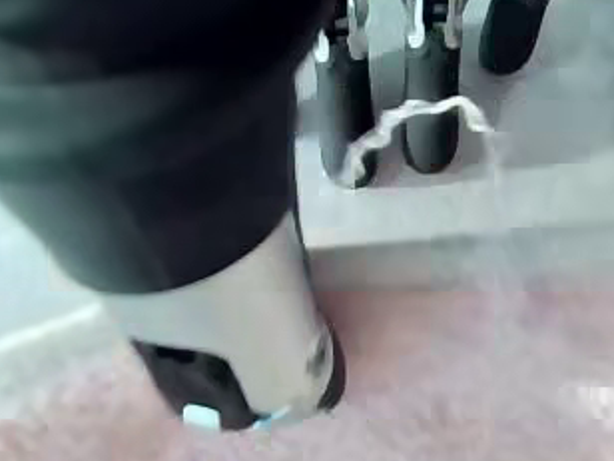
Determine whether pixel [132, 50] is positioned at a distance of less than 0.12 metres from the camera. yes
Is pixel [294, 60] further away from the camera than pixel [449, 448]? no
Is the camera closer to pixel [605, 382] than to pixel [156, 176]? no
Find the depth of pixel [252, 72]. 0.060 metres
What depth does the camera see pixel [270, 140] at? 0.069 metres
